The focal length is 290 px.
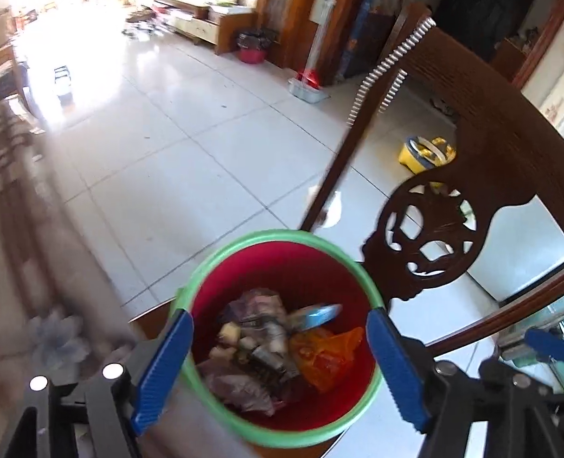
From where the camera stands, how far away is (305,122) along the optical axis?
5.535 feet

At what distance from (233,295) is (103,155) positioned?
126.7cm

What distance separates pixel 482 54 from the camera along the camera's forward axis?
2241mm

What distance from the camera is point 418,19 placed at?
0.266 m

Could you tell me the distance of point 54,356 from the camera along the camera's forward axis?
0.154 metres

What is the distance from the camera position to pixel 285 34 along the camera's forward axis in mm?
1864

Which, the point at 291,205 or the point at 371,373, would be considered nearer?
the point at 371,373

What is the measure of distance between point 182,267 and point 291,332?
28.60 inches

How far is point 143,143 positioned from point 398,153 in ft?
5.095

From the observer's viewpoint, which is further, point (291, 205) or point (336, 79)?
point (336, 79)

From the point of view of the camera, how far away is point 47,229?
210 millimetres

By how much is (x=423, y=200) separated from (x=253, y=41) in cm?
209.3

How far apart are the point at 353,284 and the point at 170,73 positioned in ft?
6.882

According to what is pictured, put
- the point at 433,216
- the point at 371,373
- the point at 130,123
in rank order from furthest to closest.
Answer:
the point at 130,123
the point at 433,216
the point at 371,373

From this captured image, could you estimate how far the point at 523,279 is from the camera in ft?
3.519

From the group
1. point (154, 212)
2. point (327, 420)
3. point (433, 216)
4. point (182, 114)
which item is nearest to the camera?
point (327, 420)

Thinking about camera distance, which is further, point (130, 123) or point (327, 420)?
point (130, 123)

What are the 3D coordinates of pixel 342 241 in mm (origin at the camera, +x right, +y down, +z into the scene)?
(266, 55, 1247)

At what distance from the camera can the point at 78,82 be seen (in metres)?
1.581

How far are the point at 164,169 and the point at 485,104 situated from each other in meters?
1.276

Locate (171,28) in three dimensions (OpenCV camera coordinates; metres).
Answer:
(-1.123, -2.066, 2.242)

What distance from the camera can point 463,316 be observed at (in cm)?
115.7

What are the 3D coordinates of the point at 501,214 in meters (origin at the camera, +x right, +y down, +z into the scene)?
(1.016, -0.076, 1.035)
